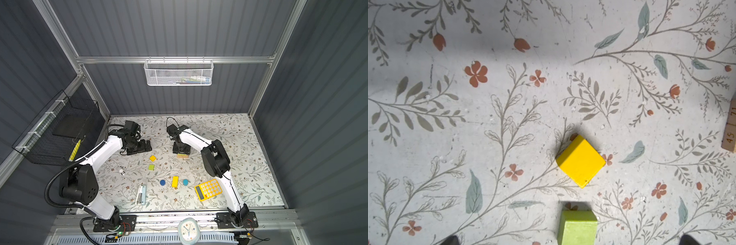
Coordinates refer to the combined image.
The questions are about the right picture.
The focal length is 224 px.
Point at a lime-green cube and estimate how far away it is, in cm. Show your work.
Position in the image: (577, 232)
Edge pixels: (558, 230), (595, 234)
Span in the image = sqrt((595 - 558)^2 + (234 - 230)^2) = 37 px
Real span: about 3.4 cm
Distance = focal length * real span / span in the image = 224 * 3.4 / 37 = 20.6 cm
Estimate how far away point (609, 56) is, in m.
0.191
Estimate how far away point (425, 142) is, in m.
0.169
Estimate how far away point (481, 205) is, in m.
0.187
